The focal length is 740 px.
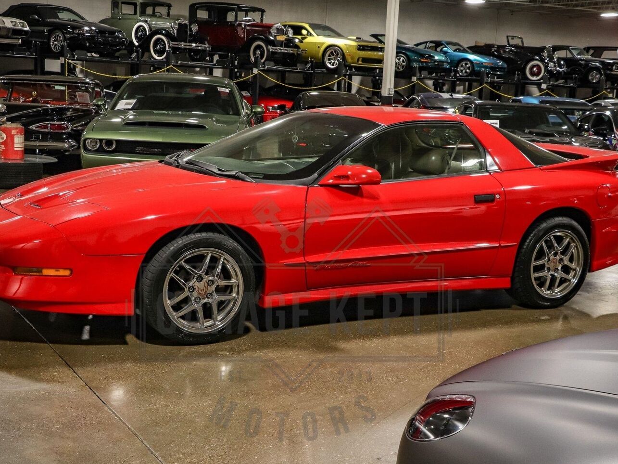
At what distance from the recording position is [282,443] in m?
2.98

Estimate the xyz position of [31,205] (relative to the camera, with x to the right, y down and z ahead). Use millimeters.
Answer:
(-1509, -145, 3973)

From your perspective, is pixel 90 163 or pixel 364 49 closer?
pixel 90 163

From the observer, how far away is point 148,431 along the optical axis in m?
3.03

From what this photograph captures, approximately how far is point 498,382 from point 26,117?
873cm

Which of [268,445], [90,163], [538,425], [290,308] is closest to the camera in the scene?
[538,425]

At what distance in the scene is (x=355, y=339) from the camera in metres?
4.27

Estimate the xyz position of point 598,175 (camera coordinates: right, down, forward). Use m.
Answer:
(1.99, -0.38, 5.11)

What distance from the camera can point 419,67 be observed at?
844 inches

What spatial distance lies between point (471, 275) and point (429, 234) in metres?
0.47

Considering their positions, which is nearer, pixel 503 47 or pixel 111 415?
pixel 111 415

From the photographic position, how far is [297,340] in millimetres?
4224

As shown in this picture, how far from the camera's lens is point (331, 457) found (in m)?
2.88

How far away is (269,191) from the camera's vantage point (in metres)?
4.10

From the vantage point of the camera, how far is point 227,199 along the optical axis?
157 inches

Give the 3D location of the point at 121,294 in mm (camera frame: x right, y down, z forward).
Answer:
(-973, 323, 3790)

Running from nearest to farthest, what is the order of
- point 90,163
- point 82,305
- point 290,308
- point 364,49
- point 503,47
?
1. point 82,305
2. point 290,308
3. point 90,163
4. point 364,49
5. point 503,47

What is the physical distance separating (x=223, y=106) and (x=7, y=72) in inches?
553

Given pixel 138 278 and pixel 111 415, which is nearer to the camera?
pixel 111 415

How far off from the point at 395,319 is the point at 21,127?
5.90m

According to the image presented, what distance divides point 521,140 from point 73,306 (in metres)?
3.12

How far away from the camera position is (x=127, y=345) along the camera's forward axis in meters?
3.97

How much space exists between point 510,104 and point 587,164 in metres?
6.40
